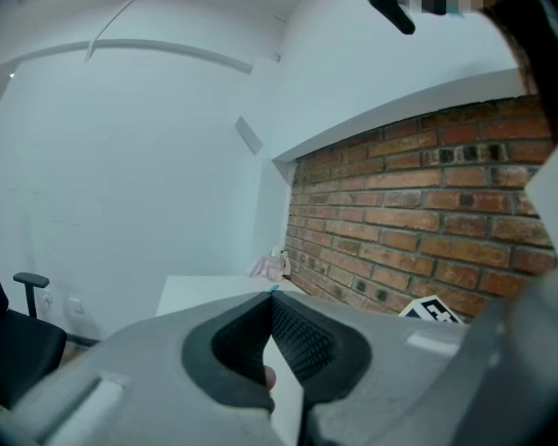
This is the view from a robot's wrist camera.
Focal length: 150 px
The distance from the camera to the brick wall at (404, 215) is 377 mm.
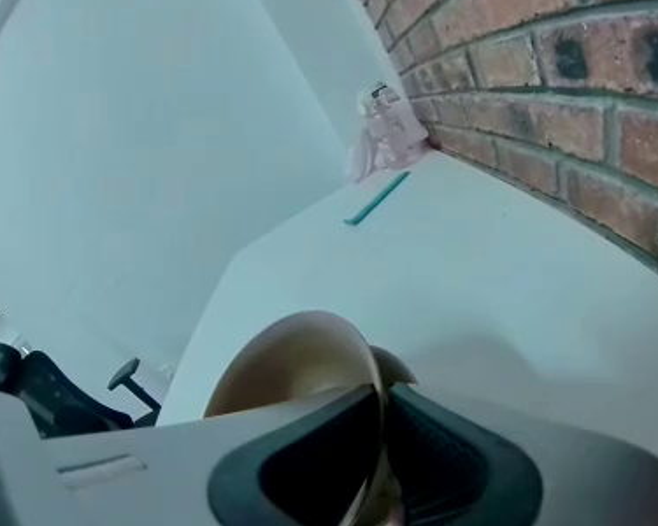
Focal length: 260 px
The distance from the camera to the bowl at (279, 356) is 154 mm.
